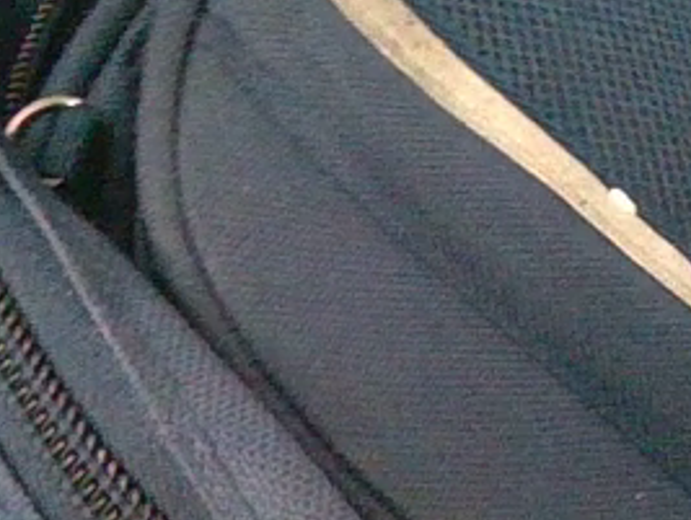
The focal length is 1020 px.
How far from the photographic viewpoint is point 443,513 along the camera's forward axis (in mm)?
112

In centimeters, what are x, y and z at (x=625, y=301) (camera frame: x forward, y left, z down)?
(12.2, -3.4, 0.5)

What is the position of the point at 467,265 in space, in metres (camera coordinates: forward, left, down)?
(0.120, -0.014, 0.001)

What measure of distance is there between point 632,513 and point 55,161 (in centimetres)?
7.9

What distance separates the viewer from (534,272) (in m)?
0.120

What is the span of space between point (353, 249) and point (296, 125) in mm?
16

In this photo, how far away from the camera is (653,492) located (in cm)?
12.2

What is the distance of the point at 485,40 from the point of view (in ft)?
0.418

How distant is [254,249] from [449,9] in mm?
39

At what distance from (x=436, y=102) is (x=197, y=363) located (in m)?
0.044

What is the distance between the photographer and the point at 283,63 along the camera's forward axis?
0.400 feet

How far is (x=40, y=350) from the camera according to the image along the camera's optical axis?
99mm

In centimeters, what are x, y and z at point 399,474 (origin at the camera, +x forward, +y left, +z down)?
(11.2, -0.6, 2.4)

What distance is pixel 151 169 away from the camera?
116 mm

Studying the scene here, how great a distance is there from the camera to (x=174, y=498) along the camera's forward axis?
3.76 inches

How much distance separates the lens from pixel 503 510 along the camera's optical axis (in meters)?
0.115
